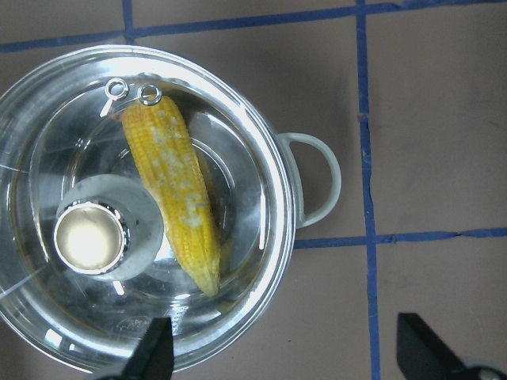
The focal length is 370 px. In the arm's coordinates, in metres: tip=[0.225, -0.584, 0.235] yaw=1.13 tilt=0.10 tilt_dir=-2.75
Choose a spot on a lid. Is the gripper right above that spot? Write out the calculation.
Lid: at (83, 306)
Where the gripper would land: (283, 266)
Error right in the image ~ -0.169 m
Error up in the image ~ -0.042 m
Image right, in the arm's axes = (cos(yaw), sin(yaw)) = (cos(1.13), sin(1.13)) = (0.427, 0.904)
Image up, in the arm's axes = (-sin(yaw), cos(yaw)) = (-0.904, 0.427)
Move = error right * image right + error up * image up = -0.169 * (0.427, 0.904) + (-0.042) * (-0.904, 0.427) = (-0.034, -0.171) m
Goal = tip + move = (0.225, -0.584) + (-0.034, -0.171) = (0.191, -0.755) m
Length of the move = sqrt((-0.034)**2 + (-0.171)**2) = 0.174 m
Lined up (within 0.02 m)? 0.174 >= 0.02, so no
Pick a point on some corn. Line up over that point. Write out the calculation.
Corn: at (155, 131)
Where the gripper would land: (283, 266)
Error right in the image ~ -0.104 m
Error up in the image ~ 0.105 m
Image right, in the arm's axes = (cos(yaw), sin(yaw)) = (cos(1.13), sin(1.13)) = (0.427, 0.904)
Image up, in the arm's axes = (-sin(yaw), cos(yaw)) = (-0.904, 0.427)
Move = error right * image right + error up * image up = -0.104 * (0.427, 0.904) + 0.105 * (-0.904, 0.427) = (-0.139, -0.049) m
Goal = tip + move = (0.225, -0.584) + (-0.139, -0.049) = (0.086, -0.633) m
Length of the move = sqrt((-0.139)**2 + (-0.049)**2) = 0.147 m
Lined up before the move (within 0.02 m)? 0.147 >= 0.02, so no
